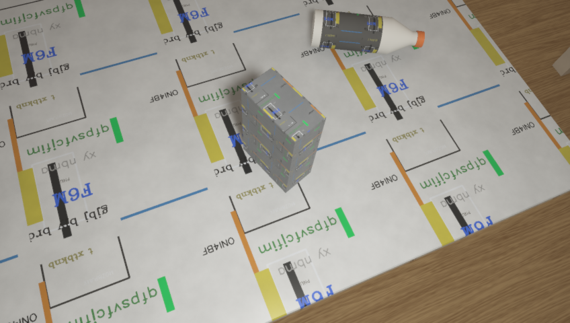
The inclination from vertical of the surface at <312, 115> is 90°.
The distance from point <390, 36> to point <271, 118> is 355 millimetres.
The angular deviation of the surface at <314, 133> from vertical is 0°.
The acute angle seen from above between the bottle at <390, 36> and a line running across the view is 4°.
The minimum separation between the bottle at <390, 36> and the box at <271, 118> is 187 millimetres.
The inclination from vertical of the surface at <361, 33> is 45°.
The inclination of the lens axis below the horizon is 64°.
